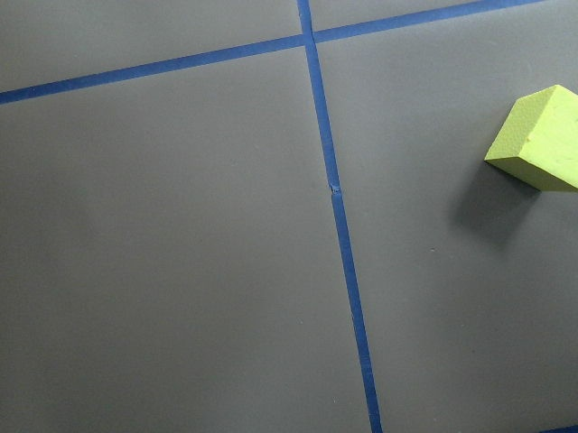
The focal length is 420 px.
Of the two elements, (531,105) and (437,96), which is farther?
(437,96)

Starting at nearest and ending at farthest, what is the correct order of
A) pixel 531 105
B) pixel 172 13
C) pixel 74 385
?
pixel 531 105 < pixel 172 13 < pixel 74 385

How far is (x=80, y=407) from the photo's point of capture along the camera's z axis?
39.1cm

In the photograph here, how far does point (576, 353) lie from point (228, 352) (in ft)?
1.048

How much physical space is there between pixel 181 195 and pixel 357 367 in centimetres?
22.4

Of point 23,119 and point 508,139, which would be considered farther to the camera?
point 23,119

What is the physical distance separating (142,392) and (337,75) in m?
0.339

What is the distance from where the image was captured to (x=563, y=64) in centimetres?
36.4

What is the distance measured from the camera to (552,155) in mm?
314

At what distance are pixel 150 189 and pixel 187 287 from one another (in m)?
0.094

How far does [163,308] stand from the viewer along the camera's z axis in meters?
0.383

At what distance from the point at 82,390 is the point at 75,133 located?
0.236 m

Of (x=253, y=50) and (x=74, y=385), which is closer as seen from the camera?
(x=253, y=50)

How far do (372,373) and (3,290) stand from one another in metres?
0.347

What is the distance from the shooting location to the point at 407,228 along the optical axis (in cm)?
37.6

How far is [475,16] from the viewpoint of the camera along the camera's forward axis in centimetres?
36.2

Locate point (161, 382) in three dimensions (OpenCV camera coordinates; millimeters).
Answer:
(-119, 151, 388)

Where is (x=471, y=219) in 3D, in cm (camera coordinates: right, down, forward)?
(16.3, 0.1, 37.4)

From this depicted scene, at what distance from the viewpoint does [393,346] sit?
384 millimetres

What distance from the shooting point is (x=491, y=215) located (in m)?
0.374

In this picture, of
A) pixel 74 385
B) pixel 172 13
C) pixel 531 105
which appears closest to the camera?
pixel 531 105

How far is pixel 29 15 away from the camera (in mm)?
365

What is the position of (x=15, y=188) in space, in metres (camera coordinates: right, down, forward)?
(-0.246, -0.027, 0.376)
